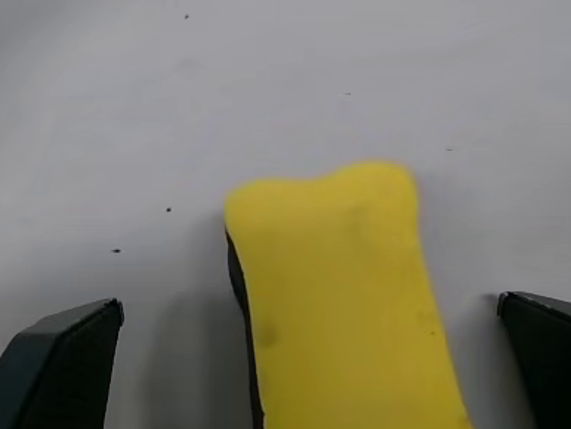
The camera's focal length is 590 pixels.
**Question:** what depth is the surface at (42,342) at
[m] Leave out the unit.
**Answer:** 0.071

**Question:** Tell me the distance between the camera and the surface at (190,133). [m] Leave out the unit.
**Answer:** 0.134

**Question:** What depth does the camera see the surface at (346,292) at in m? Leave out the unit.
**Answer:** 0.095

